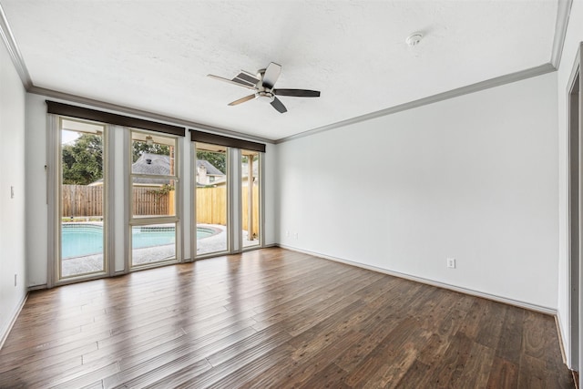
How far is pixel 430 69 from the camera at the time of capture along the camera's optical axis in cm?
270

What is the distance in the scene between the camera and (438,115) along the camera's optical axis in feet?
11.0

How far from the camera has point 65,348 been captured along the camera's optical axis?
2.00m

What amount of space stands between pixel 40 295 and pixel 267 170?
4172mm

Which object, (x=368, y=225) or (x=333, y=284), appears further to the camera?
(x=368, y=225)

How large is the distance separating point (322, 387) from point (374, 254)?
2.75m

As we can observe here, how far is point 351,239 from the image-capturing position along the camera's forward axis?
443 cm

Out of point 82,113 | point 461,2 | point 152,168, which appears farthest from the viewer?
point 152,168

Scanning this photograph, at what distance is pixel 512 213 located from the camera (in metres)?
2.78

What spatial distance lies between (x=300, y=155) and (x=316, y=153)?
19.2 inches

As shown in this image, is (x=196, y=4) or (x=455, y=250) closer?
(x=196, y=4)

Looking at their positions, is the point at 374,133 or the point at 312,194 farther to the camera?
the point at 312,194

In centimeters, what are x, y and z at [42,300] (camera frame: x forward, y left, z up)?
(292, 290, -123)

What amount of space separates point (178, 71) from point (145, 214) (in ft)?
8.23

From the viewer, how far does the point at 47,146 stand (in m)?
3.31

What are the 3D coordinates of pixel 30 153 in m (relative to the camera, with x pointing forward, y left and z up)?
(3.16, 3.30, 0.52)

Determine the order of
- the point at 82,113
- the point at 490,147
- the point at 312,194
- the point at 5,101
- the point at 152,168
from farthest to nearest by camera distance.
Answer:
the point at 312,194 → the point at 152,168 → the point at 82,113 → the point at 490,147 → the point at 5,101

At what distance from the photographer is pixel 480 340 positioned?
2.12 metres

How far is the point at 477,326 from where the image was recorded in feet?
7.68

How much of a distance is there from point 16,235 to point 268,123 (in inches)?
142

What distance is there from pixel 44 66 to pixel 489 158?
5057mm

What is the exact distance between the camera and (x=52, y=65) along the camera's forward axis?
8.64 feet

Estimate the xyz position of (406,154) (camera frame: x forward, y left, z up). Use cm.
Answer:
(369, -170, 59)
